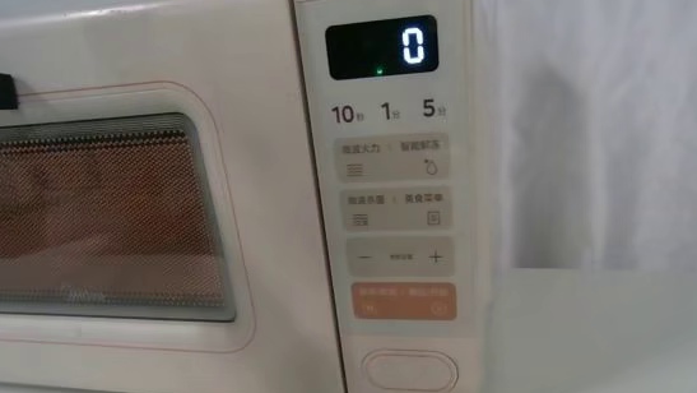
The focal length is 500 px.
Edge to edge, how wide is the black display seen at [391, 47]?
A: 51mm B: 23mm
B: 23mm
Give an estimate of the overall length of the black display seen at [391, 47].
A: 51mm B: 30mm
A: 51mm
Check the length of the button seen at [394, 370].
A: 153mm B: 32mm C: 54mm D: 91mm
C: 54mm
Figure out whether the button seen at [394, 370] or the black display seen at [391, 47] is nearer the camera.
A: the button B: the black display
B: the black display
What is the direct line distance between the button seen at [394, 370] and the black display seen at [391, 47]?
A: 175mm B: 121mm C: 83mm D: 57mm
A: 175mm
